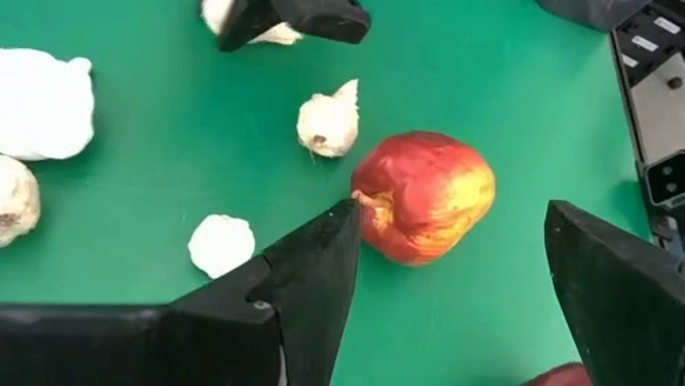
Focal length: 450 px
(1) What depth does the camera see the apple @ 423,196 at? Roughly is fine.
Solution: It's roughly 23 centimetres from the lens.
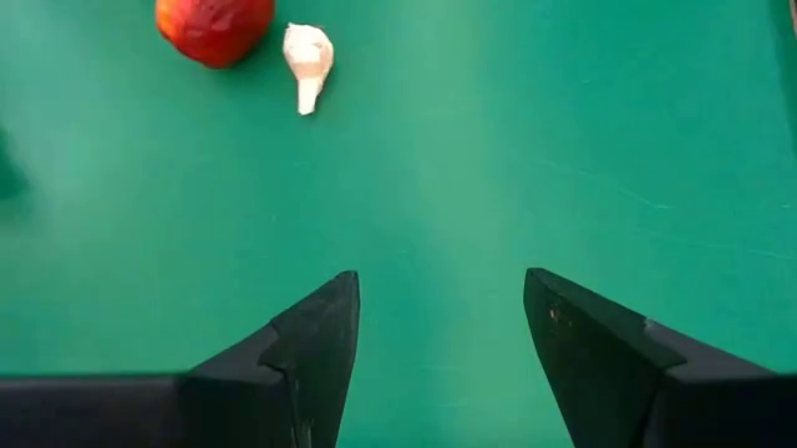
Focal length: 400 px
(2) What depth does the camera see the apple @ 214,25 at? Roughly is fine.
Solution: It's roughly 30 centimetres from the lens.
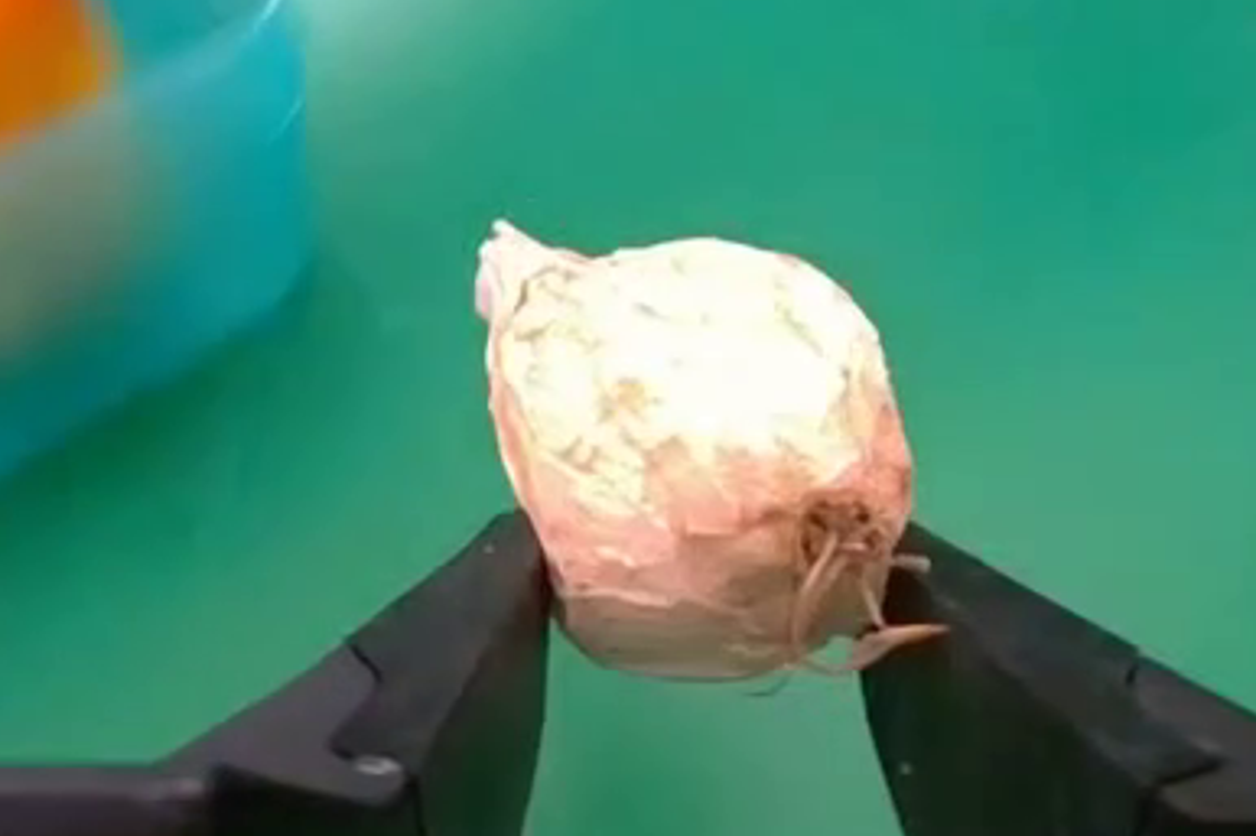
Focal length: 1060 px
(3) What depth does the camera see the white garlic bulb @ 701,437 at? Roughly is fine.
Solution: It's roughly 9 centimetres from the lens.
